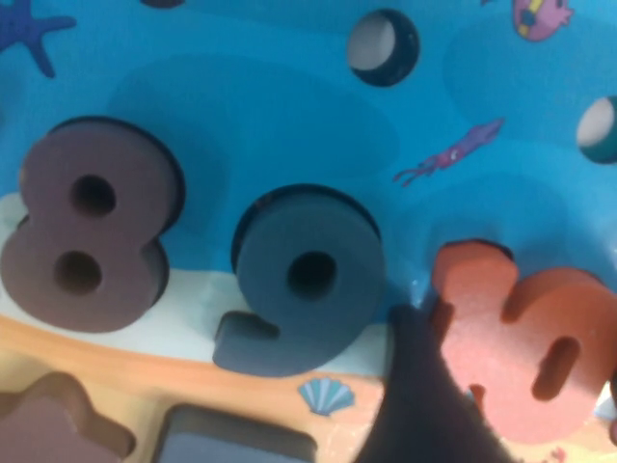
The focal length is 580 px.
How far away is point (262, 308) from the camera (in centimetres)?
11.4

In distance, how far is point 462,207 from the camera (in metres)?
0.115

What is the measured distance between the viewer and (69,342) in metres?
0.122

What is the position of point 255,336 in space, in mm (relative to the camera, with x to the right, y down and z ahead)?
(-9, 20, 117)

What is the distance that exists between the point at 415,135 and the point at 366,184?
1.3 cm

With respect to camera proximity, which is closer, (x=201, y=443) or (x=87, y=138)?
(x=87, y=138)

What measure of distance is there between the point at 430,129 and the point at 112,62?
5.8 centimetres

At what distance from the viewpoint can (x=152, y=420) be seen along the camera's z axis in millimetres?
130

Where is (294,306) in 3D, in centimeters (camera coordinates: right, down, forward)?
(-0.1, 1.3, 11.4)

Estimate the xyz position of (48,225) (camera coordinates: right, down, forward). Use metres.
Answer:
(-0.045, -0.002, 0.105)

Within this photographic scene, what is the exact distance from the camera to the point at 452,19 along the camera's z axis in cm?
10.3

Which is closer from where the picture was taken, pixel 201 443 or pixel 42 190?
pixel 42 190

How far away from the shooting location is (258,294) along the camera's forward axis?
11.3 centimetres

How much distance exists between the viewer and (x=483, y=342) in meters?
0.118

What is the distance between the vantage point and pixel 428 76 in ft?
0.347

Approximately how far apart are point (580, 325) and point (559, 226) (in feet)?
0.067

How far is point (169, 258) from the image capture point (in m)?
0.116

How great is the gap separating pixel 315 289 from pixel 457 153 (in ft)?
0.124

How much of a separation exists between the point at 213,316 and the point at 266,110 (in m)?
0.044

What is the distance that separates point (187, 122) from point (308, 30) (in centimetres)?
2.7
